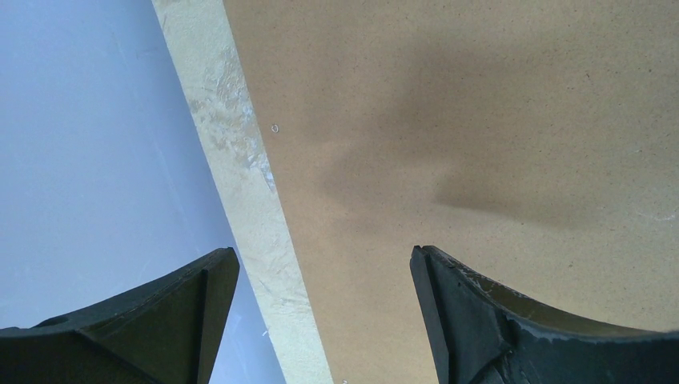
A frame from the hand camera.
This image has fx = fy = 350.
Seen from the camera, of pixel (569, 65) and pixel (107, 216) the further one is pixel (107, 216).
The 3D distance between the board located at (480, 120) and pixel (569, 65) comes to 3.7 cm.
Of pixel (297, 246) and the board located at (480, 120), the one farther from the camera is pixel (297, 246).
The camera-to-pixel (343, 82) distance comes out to 17.2 cm.
